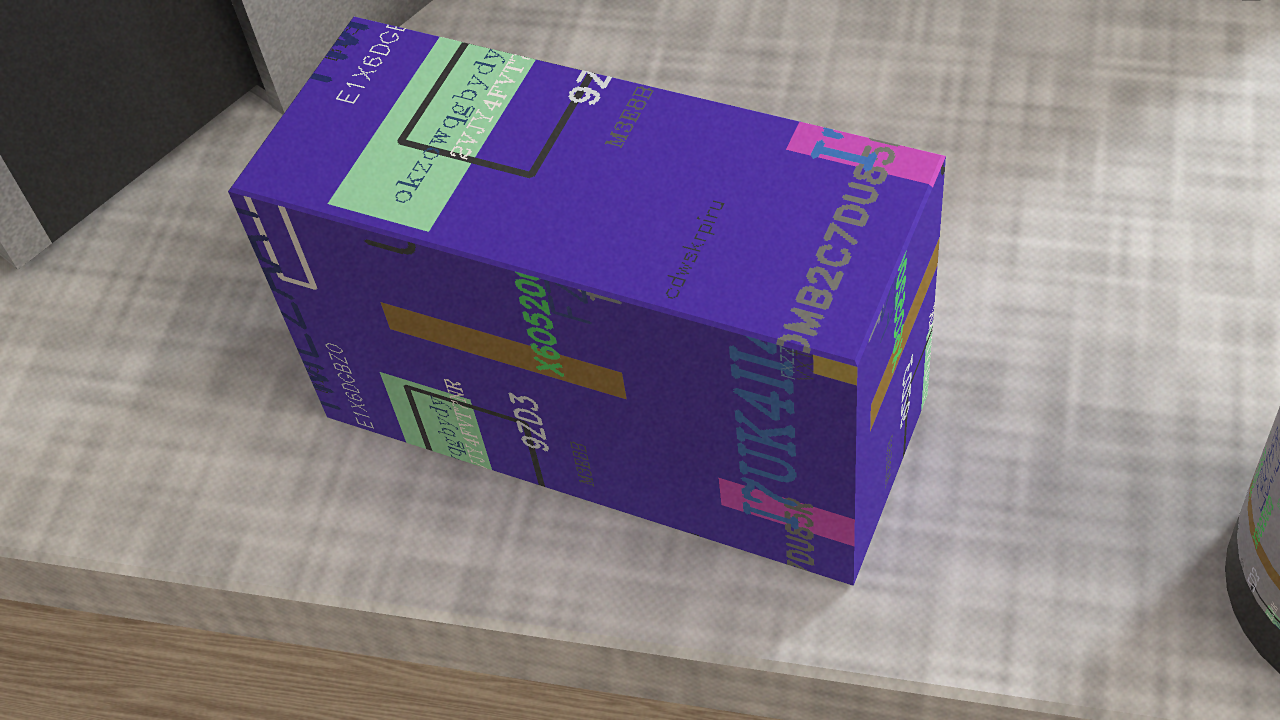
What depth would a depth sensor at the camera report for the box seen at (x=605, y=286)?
Around 33.9 centimetres.

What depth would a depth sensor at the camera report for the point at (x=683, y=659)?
Around 39.1 centimetres.

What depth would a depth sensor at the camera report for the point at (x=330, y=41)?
Around 50.3 centimetres.

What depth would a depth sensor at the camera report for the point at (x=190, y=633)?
Around 148.1 centimetres.

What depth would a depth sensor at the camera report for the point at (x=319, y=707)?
Around 142.8 centimetres.

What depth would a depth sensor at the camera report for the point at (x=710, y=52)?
Around 50.4 centimetres.

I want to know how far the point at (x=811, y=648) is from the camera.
Looks like 38.7 centimetres.

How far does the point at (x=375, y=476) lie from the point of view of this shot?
Approximately 42.6 centimetres.

